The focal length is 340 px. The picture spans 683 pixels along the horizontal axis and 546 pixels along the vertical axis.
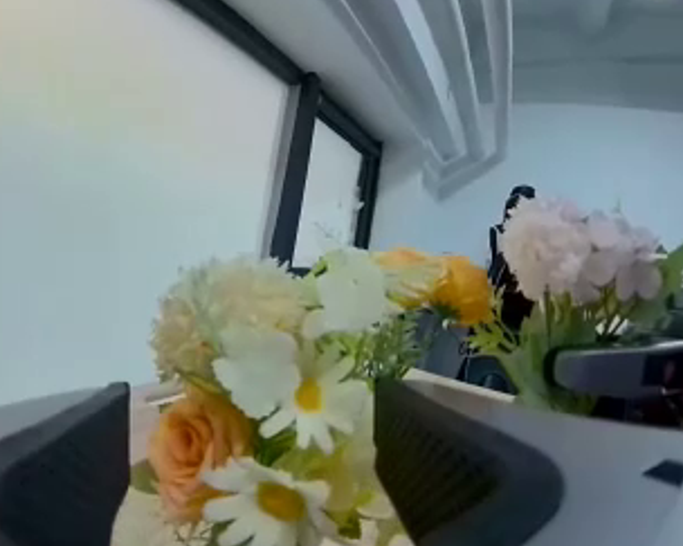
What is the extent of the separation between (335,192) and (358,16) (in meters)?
0.819

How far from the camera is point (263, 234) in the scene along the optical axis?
4.021ft

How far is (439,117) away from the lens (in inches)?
75.23

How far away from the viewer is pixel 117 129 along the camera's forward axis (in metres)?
0.621

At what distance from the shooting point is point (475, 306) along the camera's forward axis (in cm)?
15.9

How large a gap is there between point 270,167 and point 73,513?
1.220m

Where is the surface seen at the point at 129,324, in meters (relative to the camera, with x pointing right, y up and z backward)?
(-0.538, -0.152, -0.770)

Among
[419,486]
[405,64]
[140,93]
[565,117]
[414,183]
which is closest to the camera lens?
[419,486]

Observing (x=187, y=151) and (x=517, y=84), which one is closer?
(x=187, y=151)

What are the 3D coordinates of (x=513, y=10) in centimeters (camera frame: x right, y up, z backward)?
(143.5, 190.2, -210.8)

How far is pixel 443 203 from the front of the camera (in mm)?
2632

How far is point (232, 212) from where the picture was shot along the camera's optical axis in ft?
3.435

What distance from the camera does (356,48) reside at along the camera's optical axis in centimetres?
96.7

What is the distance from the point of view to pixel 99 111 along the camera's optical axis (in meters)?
0.569

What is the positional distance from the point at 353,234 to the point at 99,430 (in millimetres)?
1877

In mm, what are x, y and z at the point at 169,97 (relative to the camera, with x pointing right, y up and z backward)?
(-433, 455, -724)

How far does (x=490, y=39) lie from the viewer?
110.4 cm

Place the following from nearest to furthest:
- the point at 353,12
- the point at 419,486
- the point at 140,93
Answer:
the point at 419,486 < the point at 140,93 < the point at 353,12

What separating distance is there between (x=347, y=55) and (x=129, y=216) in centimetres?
87.4

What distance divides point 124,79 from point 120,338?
657mm

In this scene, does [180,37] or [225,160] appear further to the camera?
[225,160]

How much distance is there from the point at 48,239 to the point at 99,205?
14.3 centimetres
